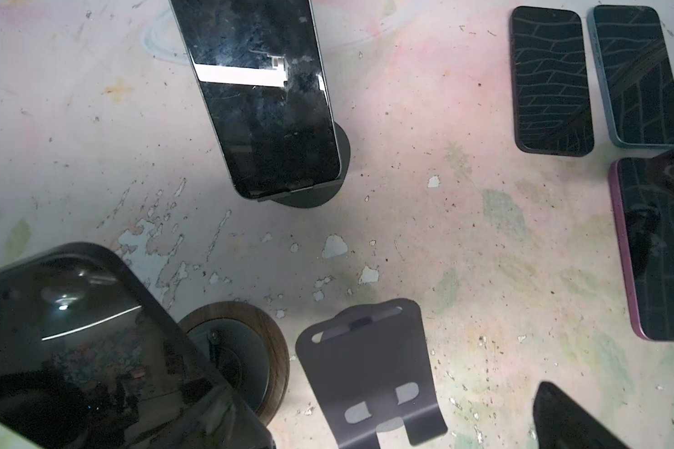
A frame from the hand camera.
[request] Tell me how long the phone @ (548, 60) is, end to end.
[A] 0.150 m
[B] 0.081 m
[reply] [A] 0.150 m
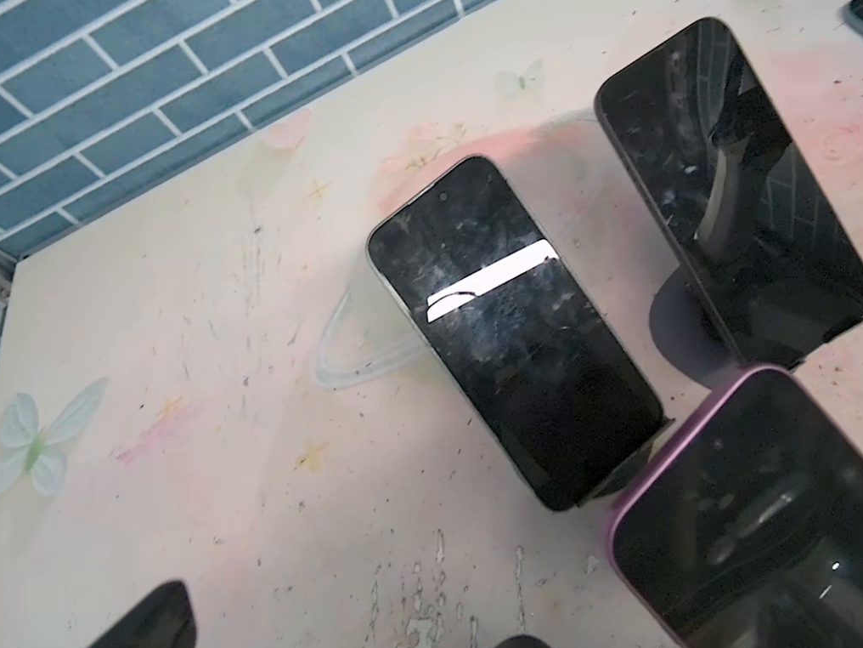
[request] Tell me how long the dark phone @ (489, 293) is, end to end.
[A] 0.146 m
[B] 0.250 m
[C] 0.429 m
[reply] [A] 0.146 m
